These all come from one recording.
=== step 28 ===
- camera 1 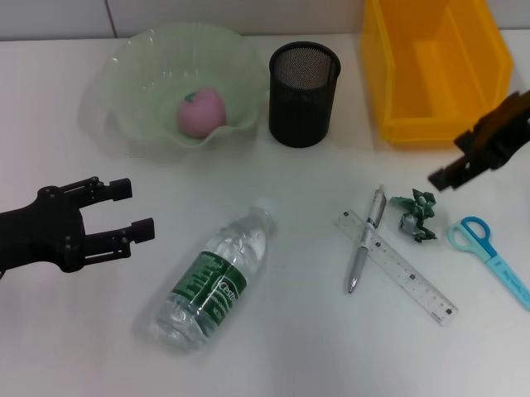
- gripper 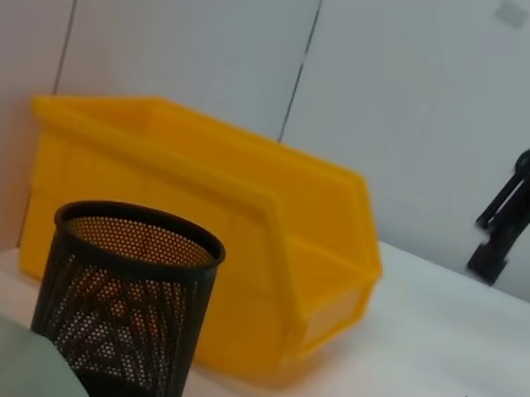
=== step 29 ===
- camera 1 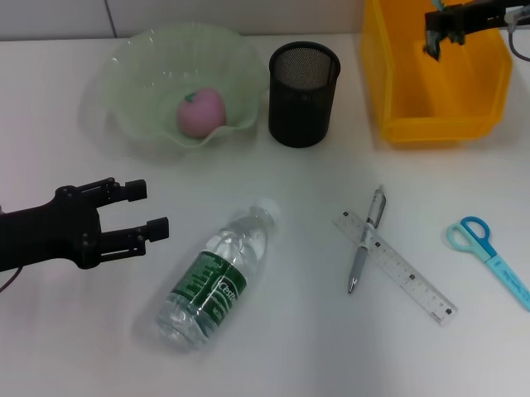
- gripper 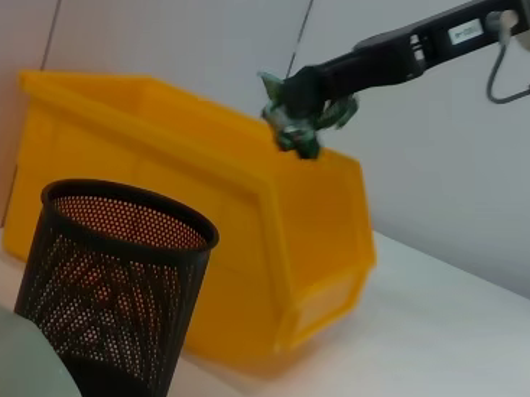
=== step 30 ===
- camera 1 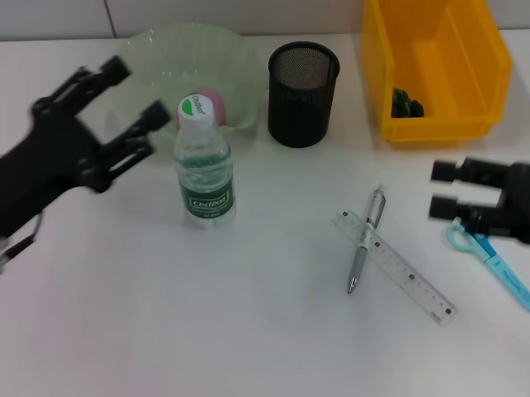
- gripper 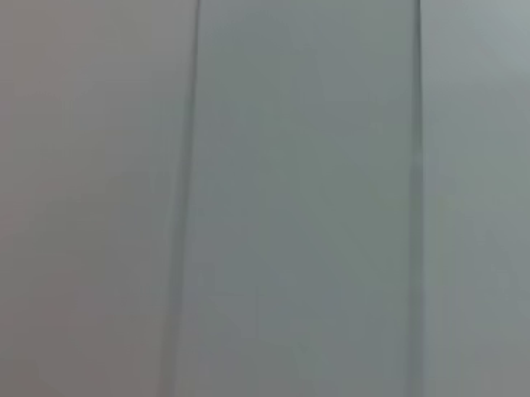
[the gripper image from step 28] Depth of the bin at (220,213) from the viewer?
It's about 50.4 cm away.
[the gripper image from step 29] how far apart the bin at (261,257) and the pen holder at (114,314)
11.8 cm or so.
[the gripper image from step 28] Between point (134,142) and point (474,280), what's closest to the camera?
That's point (134,142).
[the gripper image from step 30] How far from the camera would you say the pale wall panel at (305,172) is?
About 78.1 cm from the camera.
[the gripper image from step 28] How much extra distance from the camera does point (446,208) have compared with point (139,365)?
Point (446,208) sits 51.1 cm further back.
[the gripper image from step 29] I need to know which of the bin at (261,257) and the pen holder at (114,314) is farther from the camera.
I'd go with the bin.
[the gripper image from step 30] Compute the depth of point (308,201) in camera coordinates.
77.9 cm, roughly.
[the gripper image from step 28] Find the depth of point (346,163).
It's roughly 94.9 cm from the lens.
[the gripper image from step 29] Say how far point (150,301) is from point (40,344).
Approximately 4.8 cm.
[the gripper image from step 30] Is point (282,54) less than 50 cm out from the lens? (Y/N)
N
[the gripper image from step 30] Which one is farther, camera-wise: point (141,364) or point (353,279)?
I think point (353,279).
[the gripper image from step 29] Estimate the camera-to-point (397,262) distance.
Roughly 82.4 cm.
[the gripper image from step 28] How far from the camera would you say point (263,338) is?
Roughly 50.4 cm from the viewpoint.
